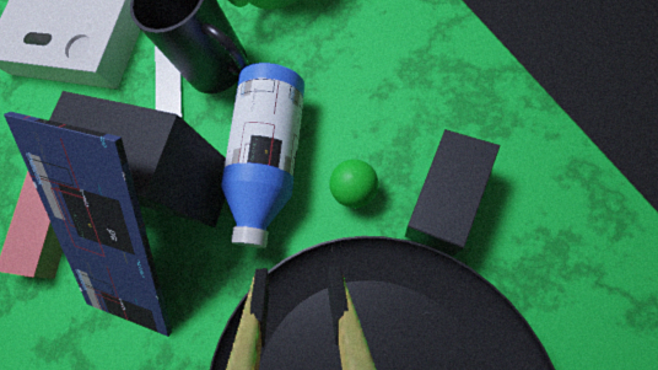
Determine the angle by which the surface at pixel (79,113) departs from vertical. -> 90 degrees
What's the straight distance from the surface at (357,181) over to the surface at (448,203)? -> 2.8 inches
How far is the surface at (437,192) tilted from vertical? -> 90 degrees
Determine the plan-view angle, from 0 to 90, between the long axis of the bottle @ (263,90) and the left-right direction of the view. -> 85 degrees
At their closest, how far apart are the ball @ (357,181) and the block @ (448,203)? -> 1.3 inches
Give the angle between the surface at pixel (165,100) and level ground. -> 0 degrees
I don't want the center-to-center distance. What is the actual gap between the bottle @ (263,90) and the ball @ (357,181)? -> 1.3 inches
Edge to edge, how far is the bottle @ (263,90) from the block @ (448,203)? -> 4.0 inches
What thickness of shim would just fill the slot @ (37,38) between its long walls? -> 0.7 inches
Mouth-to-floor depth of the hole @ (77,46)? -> 0.2 inches
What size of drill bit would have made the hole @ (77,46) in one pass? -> 1.3 inches
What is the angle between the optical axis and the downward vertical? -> 19 degrees
